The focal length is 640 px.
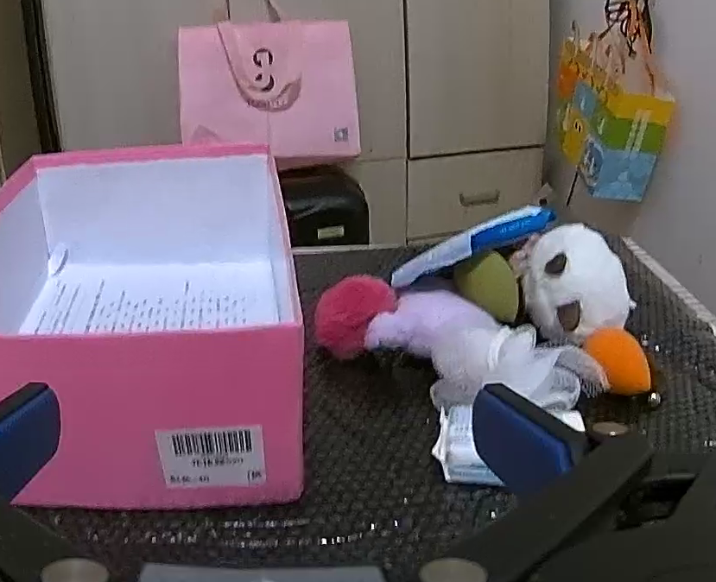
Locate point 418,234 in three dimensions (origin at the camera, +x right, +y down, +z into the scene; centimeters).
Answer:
(13.6, -12.5, 143.9)

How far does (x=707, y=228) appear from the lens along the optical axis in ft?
3.018

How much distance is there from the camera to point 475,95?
1.327m

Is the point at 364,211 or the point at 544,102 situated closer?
the point at 364,211

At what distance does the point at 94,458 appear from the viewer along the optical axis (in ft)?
0.953

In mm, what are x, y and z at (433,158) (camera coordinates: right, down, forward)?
(165, -282, 1367)

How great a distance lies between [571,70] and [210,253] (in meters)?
0.855

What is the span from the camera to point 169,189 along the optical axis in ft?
1.709

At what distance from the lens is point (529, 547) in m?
0.069

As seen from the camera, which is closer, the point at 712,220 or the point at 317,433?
the point at 317,433

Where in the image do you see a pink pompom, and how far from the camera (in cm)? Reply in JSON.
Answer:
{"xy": [354, 316], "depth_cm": 42.7}

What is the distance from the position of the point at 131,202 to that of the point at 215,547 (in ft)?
1.083

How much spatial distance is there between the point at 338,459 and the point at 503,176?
3.888 ft

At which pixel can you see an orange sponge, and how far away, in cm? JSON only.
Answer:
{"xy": [619, 358], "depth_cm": 39.3}

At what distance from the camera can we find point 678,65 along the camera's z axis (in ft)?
3.033

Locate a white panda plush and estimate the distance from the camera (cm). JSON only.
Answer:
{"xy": [576, 276], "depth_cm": 41.9}

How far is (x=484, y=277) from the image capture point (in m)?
0.448

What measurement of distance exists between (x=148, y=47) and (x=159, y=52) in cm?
2.2

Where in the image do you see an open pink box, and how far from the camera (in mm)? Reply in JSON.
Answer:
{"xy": [114, 389], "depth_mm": 275}

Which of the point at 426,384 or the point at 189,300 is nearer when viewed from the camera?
the point at 426,384

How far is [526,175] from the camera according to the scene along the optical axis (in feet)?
4.768
